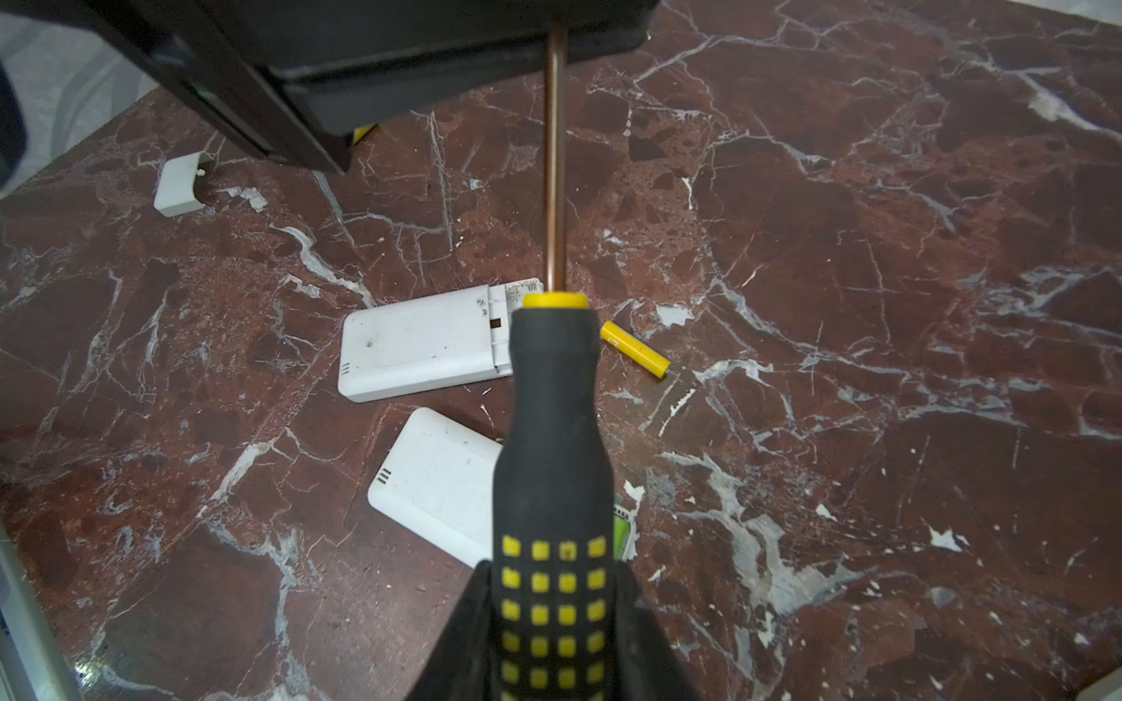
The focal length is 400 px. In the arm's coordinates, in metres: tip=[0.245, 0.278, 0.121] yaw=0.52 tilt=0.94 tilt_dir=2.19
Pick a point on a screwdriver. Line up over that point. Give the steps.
Screwdriver: at (553, 437)
Spot straight below the gripper: (541, 579)
Offset right in the picture ≈ 0.008 m
Offset up in the picture ≈ 0.022 m
Picture right, in the arm's axes = (cos(yaw), sin(yaw)) = (cos(0.52), sin(0.52)) = (0.868, 0.497)
Picture up, in the arm's axes = (-sin(yaw), cos(yaw)) = (-0.497, 0.868)
Move = offset right × picture right + offset up × picture up = 0.008 × (0.868, 0.497) + 0.022 × (-0.497, 0.868) = (-0.004, 0.023) m
New position = tip + move = (0.245, 0.278) + (-0.004, 0.023) = (0.241, 0.301) m
Length of the move = √((-0.004)² + 0.023²) = 0.023 m
Lined up to begin with (within 0.02 m)? 0.023 ≥ 0.02, so no
